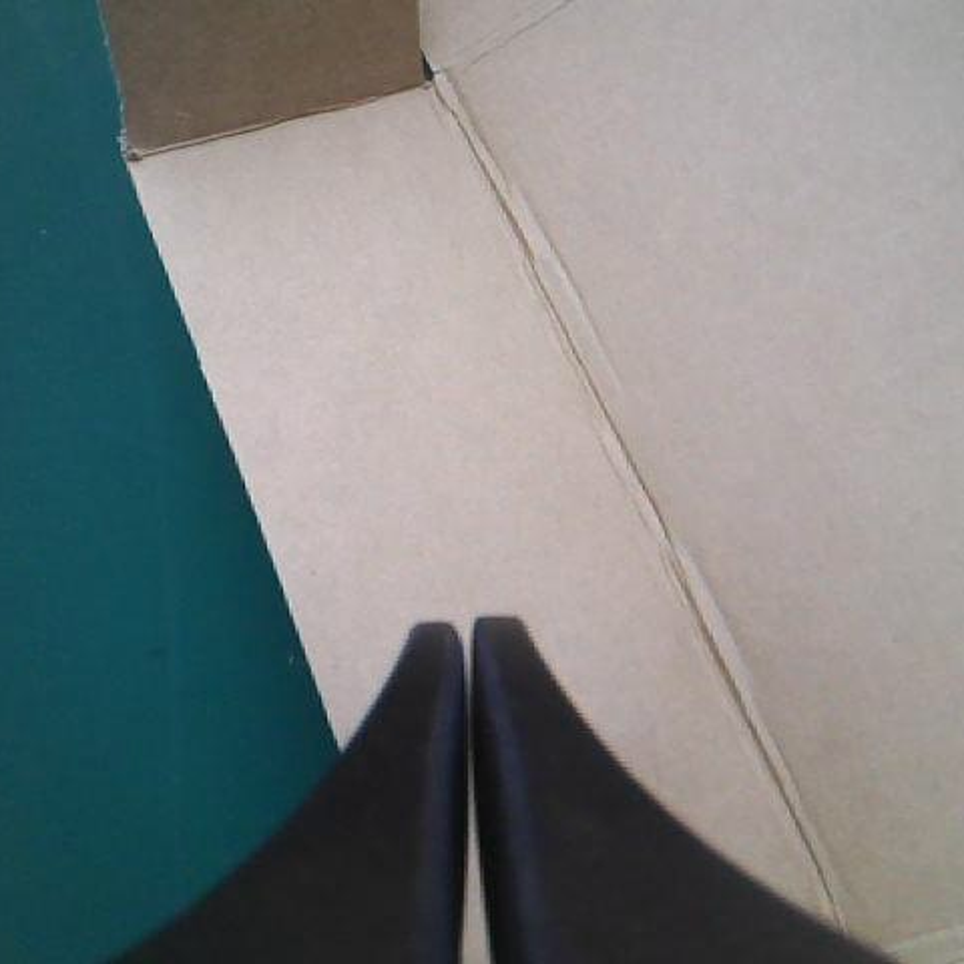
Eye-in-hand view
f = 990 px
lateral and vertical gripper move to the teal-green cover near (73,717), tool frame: left: 123 mm; down: 129 mm
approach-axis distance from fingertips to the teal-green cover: 169 mm
